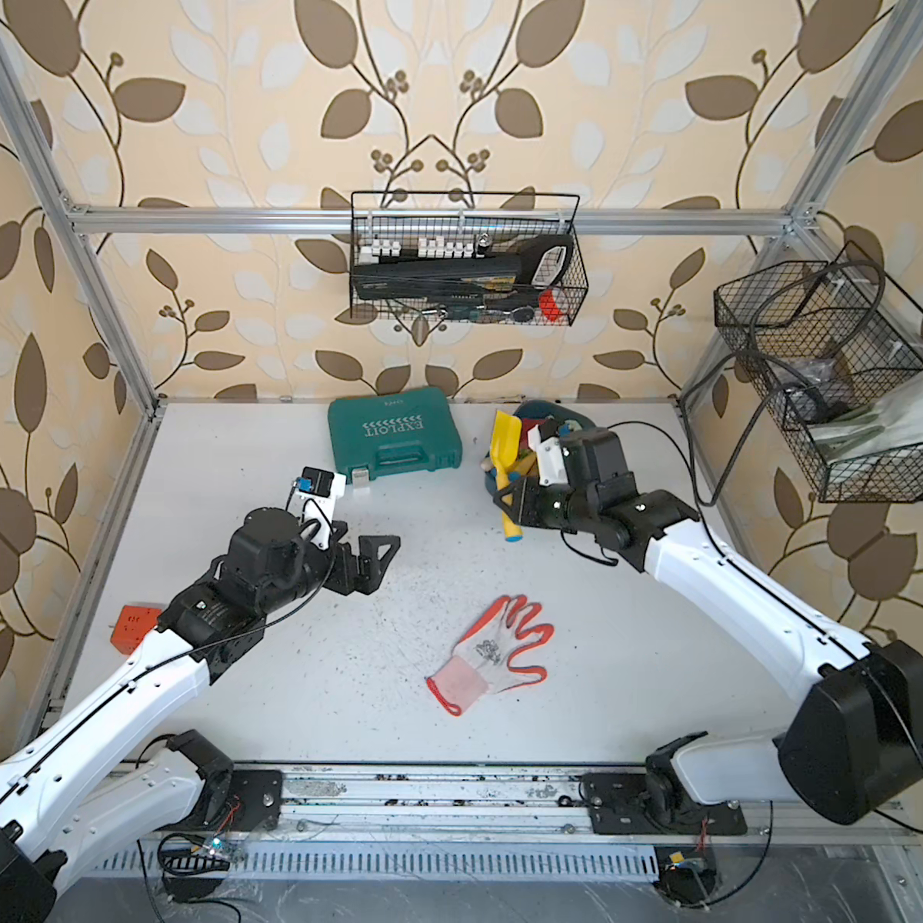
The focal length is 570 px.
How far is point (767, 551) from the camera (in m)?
1.015
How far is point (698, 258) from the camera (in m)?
1.001
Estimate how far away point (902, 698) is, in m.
0.419
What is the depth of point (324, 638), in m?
0.904
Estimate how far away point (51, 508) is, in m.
0.934
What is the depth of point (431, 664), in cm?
87.7
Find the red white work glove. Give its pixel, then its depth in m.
(479, 661), 0.866 m
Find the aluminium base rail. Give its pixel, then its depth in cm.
(286, 822), 74.0 cm
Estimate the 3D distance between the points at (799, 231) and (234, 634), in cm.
103.1
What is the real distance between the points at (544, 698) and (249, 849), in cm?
45.1
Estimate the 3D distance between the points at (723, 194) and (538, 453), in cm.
56.6
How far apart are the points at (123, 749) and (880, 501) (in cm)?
96.3
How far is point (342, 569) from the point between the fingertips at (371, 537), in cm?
11.0
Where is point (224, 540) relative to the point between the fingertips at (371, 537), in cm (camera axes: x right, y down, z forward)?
-14.0, -2.5, -19.6
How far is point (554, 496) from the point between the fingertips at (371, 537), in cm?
24.3
